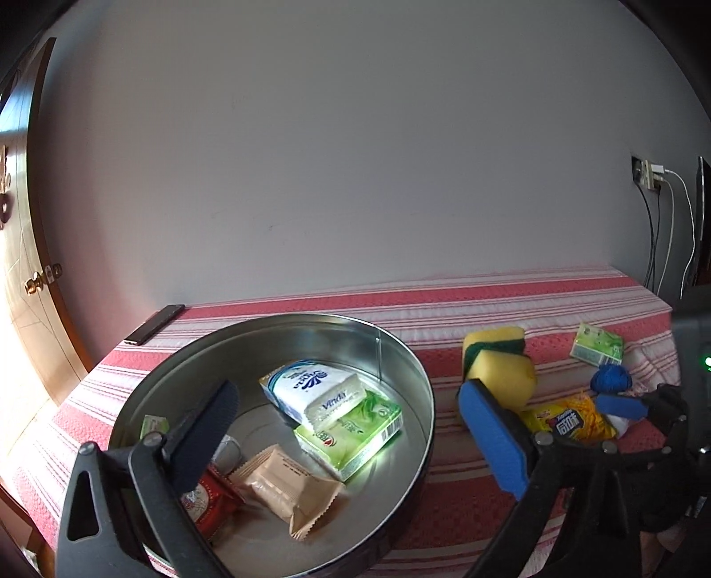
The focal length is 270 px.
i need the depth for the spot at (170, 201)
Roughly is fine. About 16 inches.
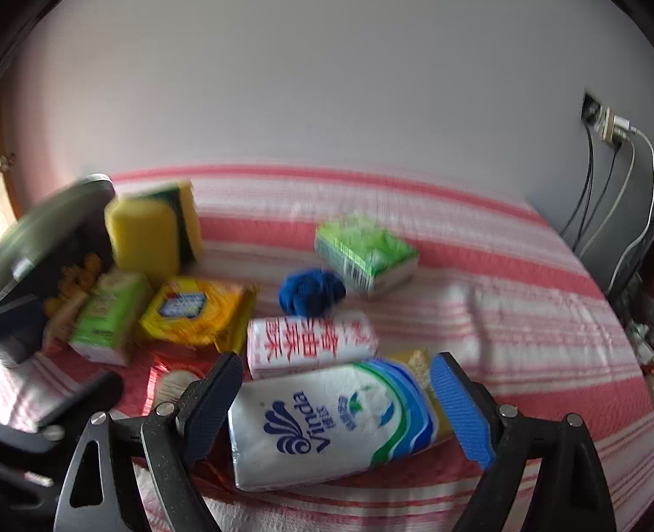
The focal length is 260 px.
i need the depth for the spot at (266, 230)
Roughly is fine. About 9 inches.
